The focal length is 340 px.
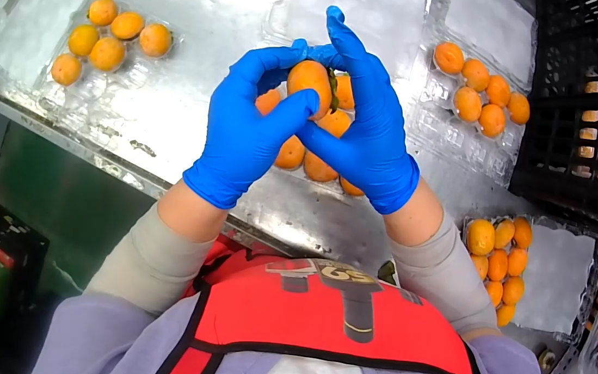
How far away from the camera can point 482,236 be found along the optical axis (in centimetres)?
48.1

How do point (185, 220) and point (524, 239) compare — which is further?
point (524, 239)

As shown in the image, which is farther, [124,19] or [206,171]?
[124,19]

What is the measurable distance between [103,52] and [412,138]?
46.8cm

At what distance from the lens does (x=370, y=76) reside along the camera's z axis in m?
0.243

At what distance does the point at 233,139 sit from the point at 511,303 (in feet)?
1.892

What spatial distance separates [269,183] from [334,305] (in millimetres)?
273

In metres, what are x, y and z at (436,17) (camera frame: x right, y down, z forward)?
(0.244, -0.271, 0.468)

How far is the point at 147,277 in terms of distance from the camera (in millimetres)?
287

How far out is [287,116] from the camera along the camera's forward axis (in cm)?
25.2

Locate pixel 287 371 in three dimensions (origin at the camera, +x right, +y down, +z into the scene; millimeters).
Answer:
(-1, 120, 198)

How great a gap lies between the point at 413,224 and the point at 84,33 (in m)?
0.478

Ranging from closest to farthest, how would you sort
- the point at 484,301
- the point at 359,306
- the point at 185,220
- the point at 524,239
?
the point at 359,306 < the point at 185,220 < the point at 484,301 < the point at 524,239

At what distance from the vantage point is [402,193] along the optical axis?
0.290 metres

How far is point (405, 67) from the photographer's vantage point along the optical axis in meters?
0.466

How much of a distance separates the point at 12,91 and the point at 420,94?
674 mm

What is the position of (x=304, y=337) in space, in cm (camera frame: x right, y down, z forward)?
(0.8, 9.9, 21.0)

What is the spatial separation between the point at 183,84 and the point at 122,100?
3.83 inches

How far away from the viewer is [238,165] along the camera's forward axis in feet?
0.860

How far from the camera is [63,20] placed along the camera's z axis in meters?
0.395

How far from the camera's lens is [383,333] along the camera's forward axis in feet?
0.748

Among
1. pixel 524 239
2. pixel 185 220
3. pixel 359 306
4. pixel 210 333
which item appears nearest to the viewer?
pixel 210 333

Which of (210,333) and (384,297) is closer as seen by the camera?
(210,333)
